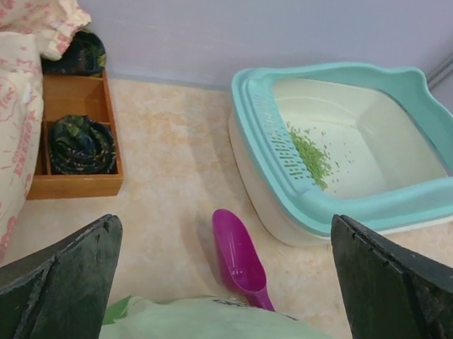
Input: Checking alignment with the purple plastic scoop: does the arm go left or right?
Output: right
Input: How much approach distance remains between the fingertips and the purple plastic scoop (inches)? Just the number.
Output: 5.6
